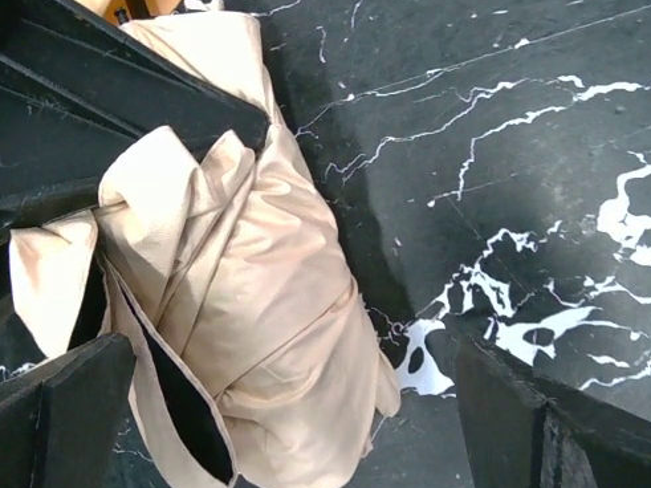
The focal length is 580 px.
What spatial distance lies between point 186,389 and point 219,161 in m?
0.06

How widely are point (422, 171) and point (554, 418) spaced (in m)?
0.13

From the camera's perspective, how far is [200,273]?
0.15m

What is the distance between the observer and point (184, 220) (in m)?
0.14

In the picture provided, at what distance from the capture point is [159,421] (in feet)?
0.49

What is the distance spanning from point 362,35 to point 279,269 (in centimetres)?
9.6

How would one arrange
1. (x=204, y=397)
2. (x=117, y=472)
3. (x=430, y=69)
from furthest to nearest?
1. (x=117, y=472)
2. (x=430, y=69)
3. (x=204, y=397)

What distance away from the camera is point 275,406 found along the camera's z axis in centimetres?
15.5

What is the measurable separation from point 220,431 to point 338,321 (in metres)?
0.05

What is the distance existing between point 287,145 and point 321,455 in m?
0.09

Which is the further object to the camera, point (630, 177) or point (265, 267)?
point (630, 177)

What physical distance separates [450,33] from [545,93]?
0.124ft

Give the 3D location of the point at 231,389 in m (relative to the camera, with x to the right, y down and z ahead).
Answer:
(-0.027, 0.041, 0.160)

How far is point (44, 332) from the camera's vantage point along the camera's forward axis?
4.99 inches

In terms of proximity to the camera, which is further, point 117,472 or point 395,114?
point 117,472

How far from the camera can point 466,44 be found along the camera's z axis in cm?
19.7

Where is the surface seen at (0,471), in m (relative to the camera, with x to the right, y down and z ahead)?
(-0.050, 0.035, 0.085)

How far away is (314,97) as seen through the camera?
21.3cm

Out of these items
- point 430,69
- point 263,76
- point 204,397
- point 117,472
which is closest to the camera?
point 204,397

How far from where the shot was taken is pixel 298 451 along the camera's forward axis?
0.16 metres

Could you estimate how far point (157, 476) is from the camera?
0.24m

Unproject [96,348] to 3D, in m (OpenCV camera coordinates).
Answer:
(-0.053, 0.024, 0.129)

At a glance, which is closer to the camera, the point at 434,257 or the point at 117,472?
the point at 434,257
